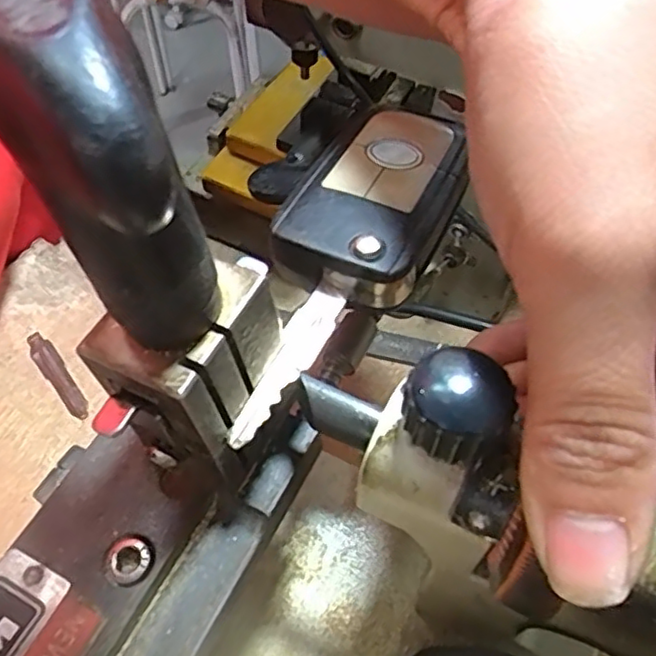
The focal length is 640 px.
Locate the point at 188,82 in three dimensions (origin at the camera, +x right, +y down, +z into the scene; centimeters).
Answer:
(-37.9, -66.7, 173.5)

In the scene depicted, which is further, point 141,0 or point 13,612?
point 141,0

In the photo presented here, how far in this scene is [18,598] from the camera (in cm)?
13.2

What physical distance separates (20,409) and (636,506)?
252 mm

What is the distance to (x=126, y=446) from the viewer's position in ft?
0.49

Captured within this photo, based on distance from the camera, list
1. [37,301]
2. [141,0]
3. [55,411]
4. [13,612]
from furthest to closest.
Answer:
[141,0]
[37,301]
[55,411]
[13,612]

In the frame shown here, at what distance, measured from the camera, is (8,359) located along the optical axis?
0.29 metres

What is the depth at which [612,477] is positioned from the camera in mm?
92

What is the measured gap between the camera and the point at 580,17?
90mm

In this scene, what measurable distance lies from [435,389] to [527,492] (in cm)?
2.2

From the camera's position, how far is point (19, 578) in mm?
135

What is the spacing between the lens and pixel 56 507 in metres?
0.14

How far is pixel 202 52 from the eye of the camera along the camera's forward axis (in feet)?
5.45

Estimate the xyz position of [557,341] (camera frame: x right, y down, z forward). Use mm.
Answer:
(33, 2, 92)

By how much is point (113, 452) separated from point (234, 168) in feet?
1.10

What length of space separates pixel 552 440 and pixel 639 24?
0.06 m

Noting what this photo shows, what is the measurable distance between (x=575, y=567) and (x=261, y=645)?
0.11 m

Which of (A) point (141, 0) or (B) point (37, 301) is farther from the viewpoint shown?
(A) point (141, 0)

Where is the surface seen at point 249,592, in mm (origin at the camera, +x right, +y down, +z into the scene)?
(-23, 77, 187)

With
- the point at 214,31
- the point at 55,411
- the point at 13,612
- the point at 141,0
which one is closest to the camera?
the point at 13,612

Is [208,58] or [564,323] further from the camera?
[208,58]

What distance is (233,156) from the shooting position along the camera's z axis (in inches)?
17.80

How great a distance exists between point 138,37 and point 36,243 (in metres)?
1.53
